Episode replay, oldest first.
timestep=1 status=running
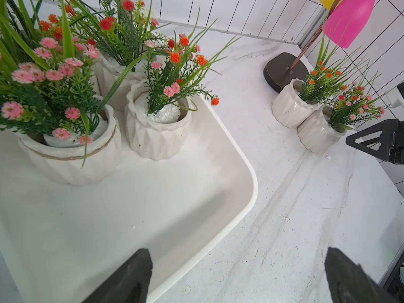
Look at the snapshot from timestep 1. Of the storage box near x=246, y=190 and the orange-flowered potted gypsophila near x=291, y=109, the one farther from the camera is the orange-flowered potted gypsophila.
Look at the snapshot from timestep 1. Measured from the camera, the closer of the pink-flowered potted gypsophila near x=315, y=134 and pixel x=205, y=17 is the pink-flowered potted gypsophila near x=315, y=134.
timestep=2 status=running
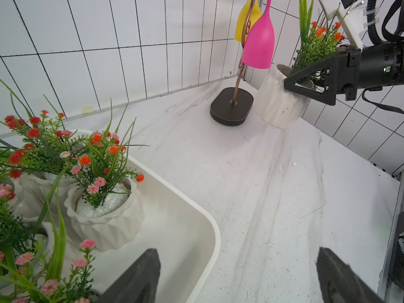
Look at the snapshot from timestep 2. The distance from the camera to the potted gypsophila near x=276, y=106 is 307 mm.
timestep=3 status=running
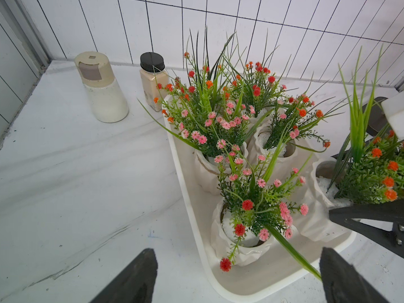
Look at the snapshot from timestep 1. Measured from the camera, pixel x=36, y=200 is 252 mm away.
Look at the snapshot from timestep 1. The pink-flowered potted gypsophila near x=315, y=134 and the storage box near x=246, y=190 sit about 262 mm from each other.
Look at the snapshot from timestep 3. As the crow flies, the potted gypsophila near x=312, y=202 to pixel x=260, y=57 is 473 mm.
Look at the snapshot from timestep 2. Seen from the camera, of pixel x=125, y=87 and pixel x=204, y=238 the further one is pixel x=125, y=87.
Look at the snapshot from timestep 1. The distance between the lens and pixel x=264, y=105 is 469 mm.
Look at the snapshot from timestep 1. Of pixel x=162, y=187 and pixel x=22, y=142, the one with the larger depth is pixel x=162, y=187.
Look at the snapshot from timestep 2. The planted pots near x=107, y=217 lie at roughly 272 mm from the camera.
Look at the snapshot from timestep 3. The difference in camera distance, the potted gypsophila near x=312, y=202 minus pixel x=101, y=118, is -193 mm.
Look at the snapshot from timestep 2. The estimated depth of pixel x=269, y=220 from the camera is 371 mm.
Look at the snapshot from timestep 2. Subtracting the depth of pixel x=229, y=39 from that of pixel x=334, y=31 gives -493 mm.
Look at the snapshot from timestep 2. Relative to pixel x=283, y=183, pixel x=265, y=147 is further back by 80 mm.
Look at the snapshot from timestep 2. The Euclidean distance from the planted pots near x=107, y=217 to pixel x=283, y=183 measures 363 mm.
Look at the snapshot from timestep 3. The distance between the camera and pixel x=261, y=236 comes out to 171 mm.
